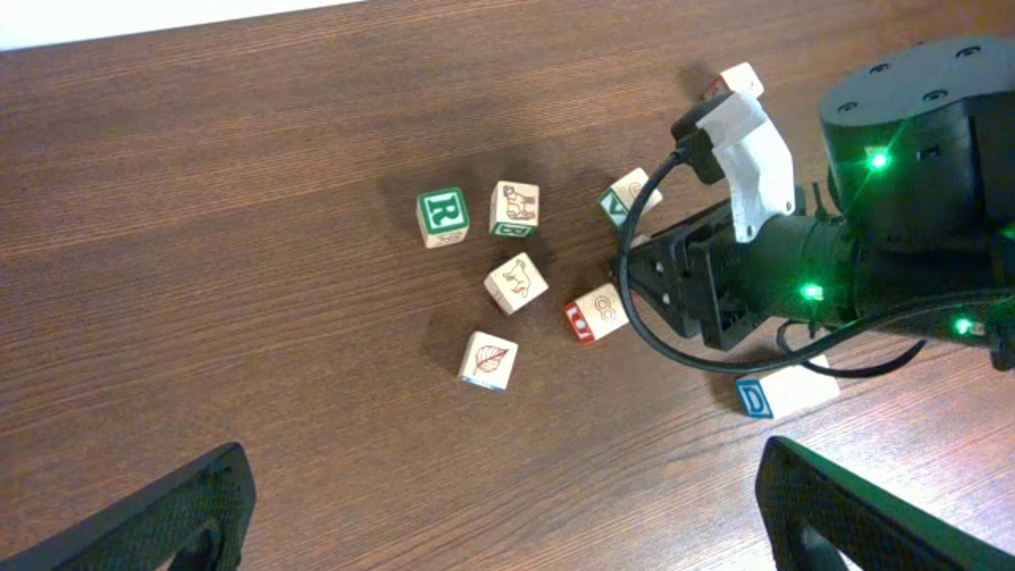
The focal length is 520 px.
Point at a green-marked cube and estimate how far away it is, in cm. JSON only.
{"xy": [441, 213], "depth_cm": 34.8}
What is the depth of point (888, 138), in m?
0.179
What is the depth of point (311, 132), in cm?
37.6
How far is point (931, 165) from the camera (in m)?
0.179
